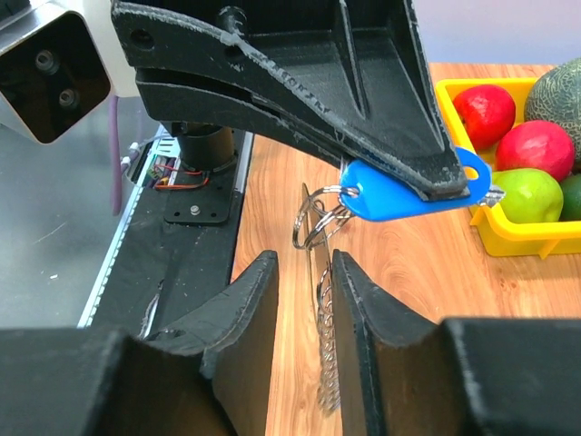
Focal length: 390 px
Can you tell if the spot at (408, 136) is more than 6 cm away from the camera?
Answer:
yep
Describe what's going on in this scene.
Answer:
A black robot gripper holds a blue tag with metal rings and a key hanging from it, above a wooden table. Another pair of dark gripper fingers reaches in from the bottom of the view. A yellow basket of red and green fruit, possibly artificial, sits at the upper right.
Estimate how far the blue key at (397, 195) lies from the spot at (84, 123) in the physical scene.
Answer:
55.0 cm
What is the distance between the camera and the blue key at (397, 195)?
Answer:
11.7 cm
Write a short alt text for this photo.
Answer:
Robot gripper holding a blue-tagged key ring
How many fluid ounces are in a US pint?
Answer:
There are 16 US fluid ounces in a US pint.
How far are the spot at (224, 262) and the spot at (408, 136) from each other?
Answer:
30.7 cm
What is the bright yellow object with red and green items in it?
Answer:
A plastic basket of fruit
